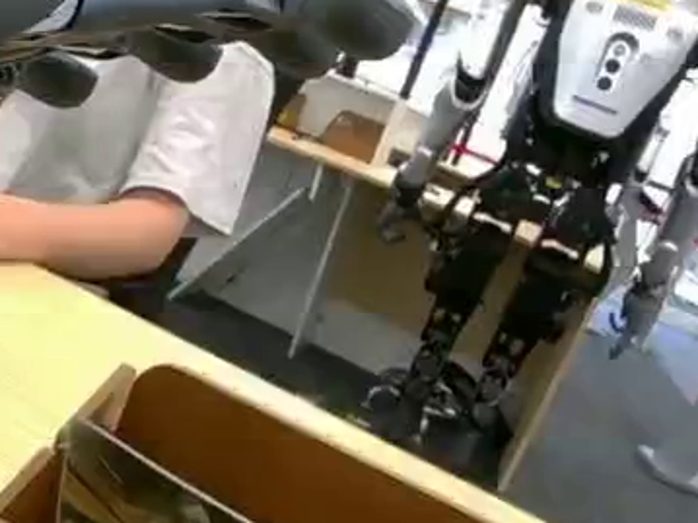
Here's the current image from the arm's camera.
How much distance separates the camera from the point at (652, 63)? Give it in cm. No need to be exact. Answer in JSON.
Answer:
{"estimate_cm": 194}
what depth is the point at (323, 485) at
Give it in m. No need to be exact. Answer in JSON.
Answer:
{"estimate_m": 0.20}
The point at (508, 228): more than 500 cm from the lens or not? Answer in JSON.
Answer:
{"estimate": false}
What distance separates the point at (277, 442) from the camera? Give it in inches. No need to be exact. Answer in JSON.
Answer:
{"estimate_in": 8}
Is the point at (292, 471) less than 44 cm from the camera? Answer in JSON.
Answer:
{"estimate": true}
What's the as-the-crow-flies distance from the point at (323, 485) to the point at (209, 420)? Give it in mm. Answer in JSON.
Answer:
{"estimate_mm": 31}
